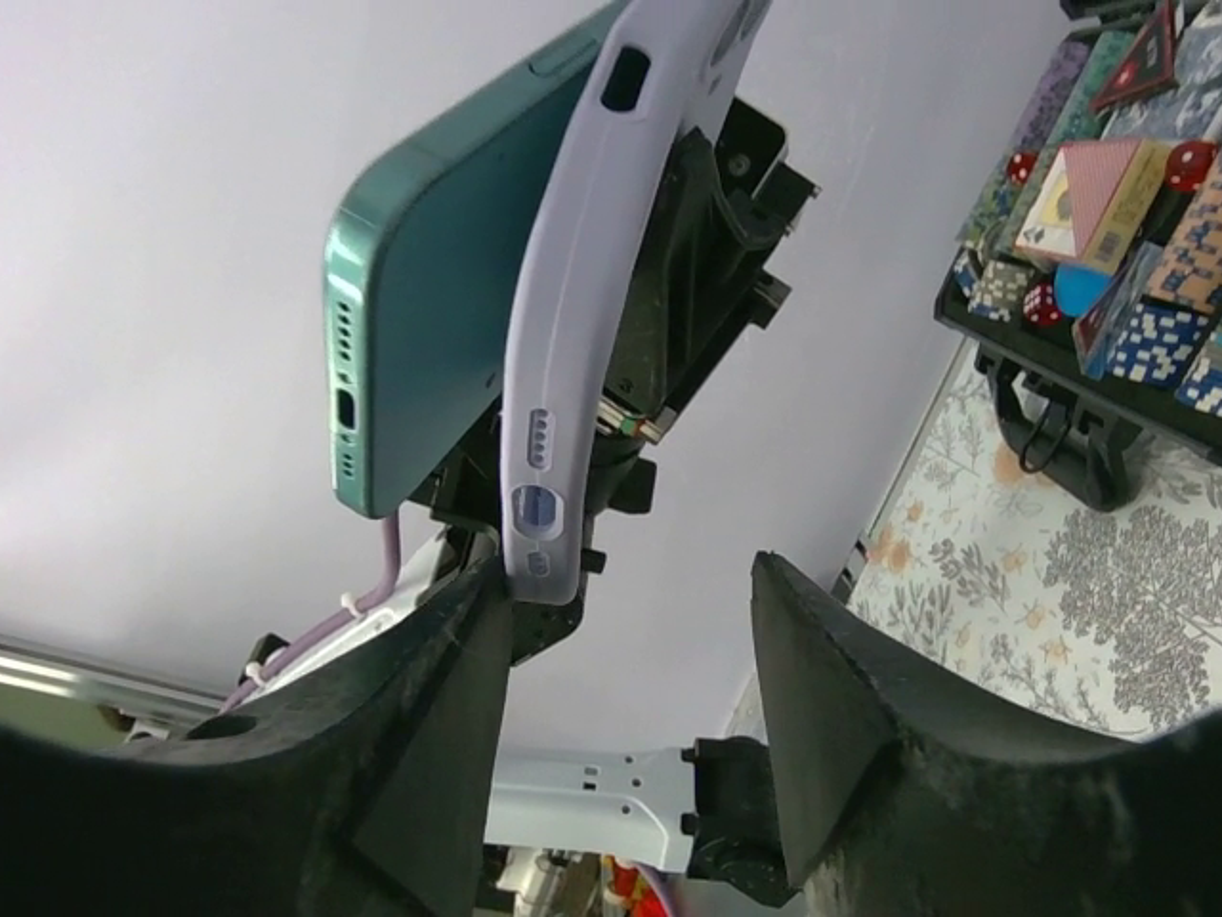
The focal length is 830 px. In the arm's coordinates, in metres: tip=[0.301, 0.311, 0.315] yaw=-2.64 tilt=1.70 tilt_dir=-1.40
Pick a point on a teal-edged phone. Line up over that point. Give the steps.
Teal-edged phone: at (436, 214)
Spot straight below the gripper: (633, 569)
Error right in the image ≈ 0.052 m, after correcting for the viewing angle (in raw pixels, the point is left of the landing spot)
Error up in the image ≈ -0.010 m, after correcting for the viewing angle (in raw pixels, the point is above the landing spot)
Image right, in the arm's axes = (cos(yaw), sin(yaw)) = (cos(-2.64), sin(-2.64)) = (-0.877, -0.481)
Image up, in the arm's axes = (-sin(yaw), cos(yaw)) = (0.481, -0.877)
Move = error right × image right + error up × image up = 0.052 × (-0.877, -0.481) + (-0.010) × (0.481, -0.877) = (-0.050, -0.016) m
Goal = tip + move = (0.301, 0.311) + (-0.050, -0.016) = (0.251, 0.295) m
Distance to move = √((-0.050)² + (-0.016)²) = 0.052 m
Already lined up (within 0.02 m)? 0.052 ≥ 0.02, so no
